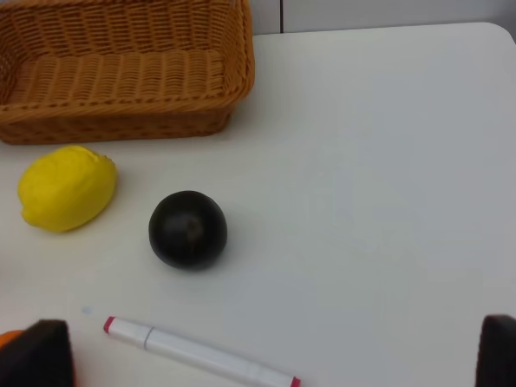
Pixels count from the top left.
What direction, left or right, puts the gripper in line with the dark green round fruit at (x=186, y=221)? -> left
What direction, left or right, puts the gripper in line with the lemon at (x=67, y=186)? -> left
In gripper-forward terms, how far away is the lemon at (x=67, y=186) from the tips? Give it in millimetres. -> ~314 millimetres
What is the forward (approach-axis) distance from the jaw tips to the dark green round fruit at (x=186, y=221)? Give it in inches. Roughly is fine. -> ~11 inches
